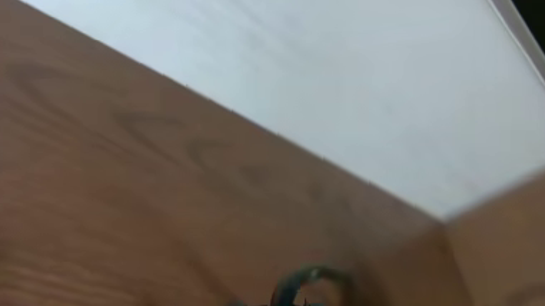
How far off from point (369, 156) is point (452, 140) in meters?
0.165

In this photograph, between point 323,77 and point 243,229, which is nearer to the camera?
point 243,229

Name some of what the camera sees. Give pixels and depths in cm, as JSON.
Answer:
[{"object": "flat white board", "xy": [292, 32], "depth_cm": 59.6}]

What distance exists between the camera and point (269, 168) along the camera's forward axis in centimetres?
68.4

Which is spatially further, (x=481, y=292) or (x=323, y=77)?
(x=481, y=292)

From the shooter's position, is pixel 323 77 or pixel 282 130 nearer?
pixel 323 77

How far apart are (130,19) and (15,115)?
183mm

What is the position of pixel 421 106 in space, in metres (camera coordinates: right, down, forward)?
(0.250, -0.078, 0.776)

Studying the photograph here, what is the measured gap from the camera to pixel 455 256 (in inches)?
43.52

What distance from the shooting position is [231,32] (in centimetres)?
57.6

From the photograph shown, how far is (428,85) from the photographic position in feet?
2.412

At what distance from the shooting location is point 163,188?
501 millimetres

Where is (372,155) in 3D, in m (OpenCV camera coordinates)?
(0.186, 0.004, 0.863)

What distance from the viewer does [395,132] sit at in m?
0.817

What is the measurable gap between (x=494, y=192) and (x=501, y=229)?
3.56 inches

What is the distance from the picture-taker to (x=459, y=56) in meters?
0.697

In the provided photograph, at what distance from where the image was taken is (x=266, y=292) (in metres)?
0.536

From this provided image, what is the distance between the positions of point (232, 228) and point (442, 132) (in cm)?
48.5
